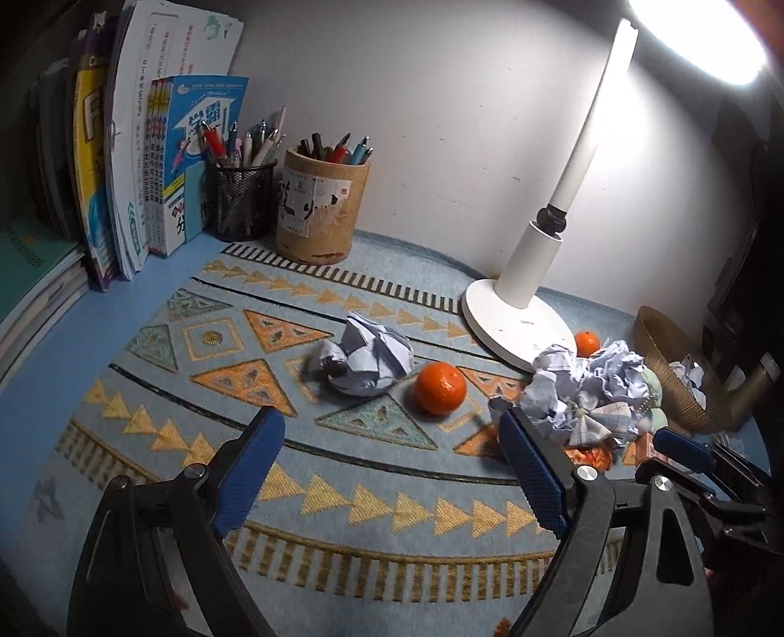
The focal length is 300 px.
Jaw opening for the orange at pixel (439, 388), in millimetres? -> It's about 37 mm across.
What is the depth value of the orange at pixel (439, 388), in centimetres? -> Roughly 20.6 cm.
